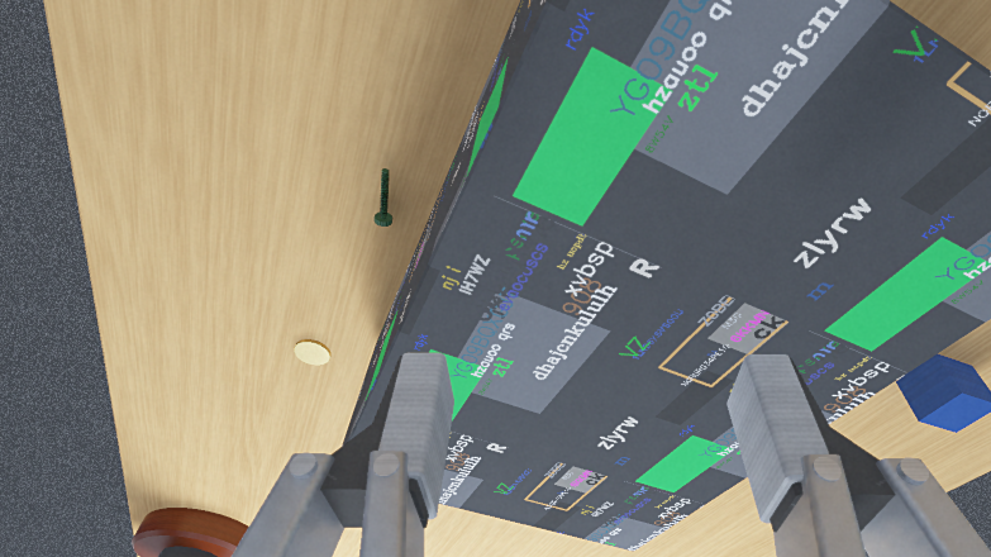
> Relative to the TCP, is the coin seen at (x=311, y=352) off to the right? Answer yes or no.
No
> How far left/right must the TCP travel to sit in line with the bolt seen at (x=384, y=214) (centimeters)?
7.5 cm to the left
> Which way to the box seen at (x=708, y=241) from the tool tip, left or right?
Right
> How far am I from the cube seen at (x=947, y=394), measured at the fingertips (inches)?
8.9 in
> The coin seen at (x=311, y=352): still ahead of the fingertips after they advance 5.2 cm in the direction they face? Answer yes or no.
Yes
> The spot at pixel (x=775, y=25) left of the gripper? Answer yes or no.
No
